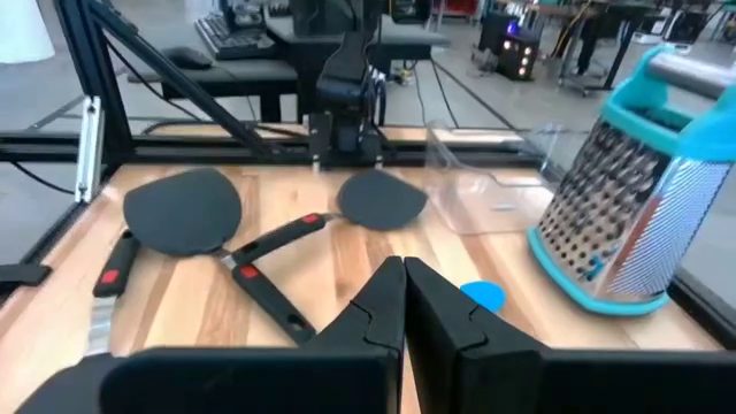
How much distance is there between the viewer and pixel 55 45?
3.721m

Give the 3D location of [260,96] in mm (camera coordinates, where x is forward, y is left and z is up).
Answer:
(879, 257, 267)

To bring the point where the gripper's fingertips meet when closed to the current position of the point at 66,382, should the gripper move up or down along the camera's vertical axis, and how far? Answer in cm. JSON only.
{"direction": "down", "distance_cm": 11.3}

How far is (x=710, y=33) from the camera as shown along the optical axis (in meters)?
4.365

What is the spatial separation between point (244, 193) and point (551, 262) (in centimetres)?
42.6

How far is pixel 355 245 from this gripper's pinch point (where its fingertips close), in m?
0.371

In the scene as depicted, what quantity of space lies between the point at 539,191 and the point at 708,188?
0.298 metres

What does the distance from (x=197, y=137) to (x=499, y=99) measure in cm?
382.4

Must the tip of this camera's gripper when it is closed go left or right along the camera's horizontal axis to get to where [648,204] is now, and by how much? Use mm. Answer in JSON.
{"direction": "right", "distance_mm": 248}

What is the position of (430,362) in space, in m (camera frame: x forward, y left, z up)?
(0.073, -0.012, -0.030)

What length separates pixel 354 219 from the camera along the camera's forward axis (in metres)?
0.513

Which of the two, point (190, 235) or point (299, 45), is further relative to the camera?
point (299, 45)

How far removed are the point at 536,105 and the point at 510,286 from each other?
3.978 meters

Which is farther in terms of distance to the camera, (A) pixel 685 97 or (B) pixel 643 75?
(B) pixel 643 75

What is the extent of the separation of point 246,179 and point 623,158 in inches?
19.54

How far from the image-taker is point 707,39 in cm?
439.2

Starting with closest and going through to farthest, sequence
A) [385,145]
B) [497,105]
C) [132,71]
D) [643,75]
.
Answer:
1. [643,75]
2. [132,71]
3. [385,145]
4. [497,105]

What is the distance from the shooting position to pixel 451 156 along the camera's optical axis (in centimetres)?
47.7

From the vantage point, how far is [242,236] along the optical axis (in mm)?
473

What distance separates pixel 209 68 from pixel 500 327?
3.014ft

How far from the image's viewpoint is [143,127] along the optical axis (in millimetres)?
632

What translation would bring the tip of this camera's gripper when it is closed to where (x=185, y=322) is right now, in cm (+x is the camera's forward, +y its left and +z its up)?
(24.9, 18.8, -9.1)

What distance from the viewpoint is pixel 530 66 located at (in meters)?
4.672

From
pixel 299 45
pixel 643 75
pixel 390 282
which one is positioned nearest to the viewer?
pixel 390 282

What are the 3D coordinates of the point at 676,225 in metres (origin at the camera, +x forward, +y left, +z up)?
(0.352, -0.292, -0.016)

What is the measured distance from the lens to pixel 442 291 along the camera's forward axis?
0.079m

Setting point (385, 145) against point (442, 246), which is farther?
point (385, 145)
